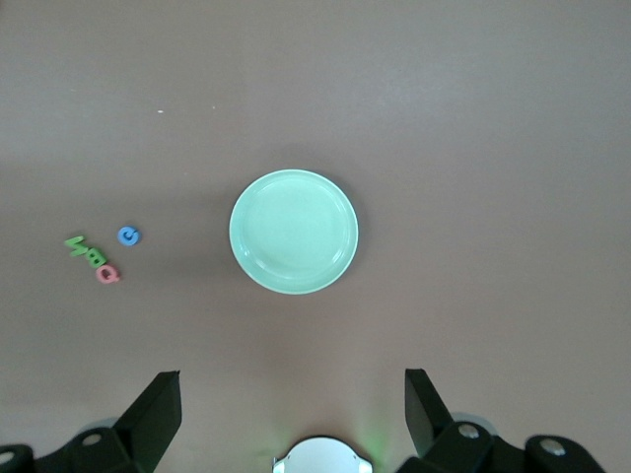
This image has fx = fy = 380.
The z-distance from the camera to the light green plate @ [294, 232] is 0.610m.
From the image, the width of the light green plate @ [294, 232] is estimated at 0.197m.
